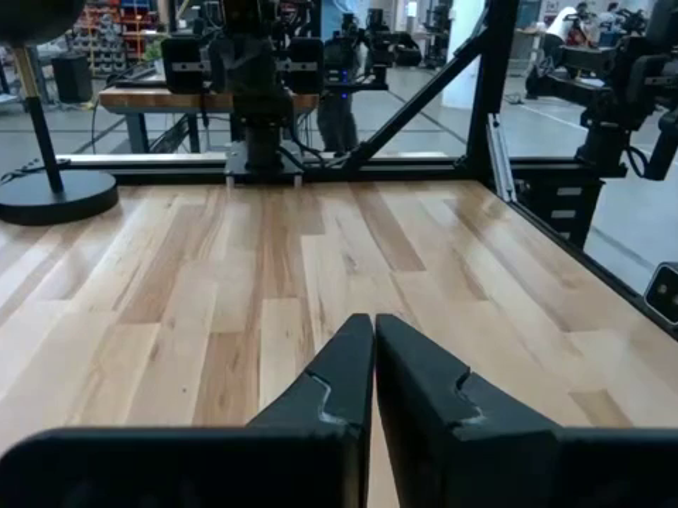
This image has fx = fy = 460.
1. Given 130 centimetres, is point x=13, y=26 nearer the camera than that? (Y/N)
Y
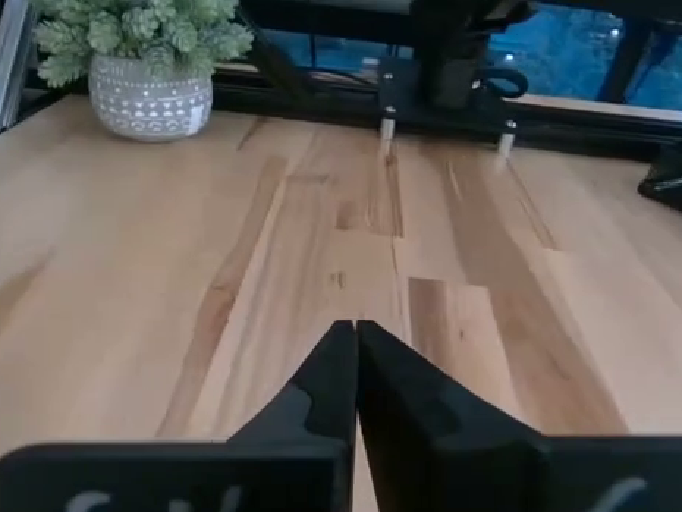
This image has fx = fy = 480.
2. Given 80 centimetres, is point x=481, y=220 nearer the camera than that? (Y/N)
Y
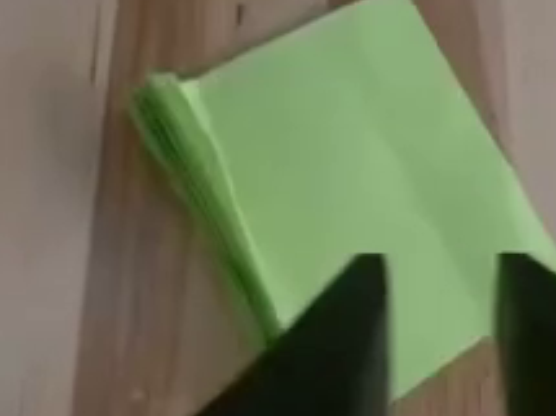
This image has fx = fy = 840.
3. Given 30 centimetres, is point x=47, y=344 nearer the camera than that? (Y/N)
Y
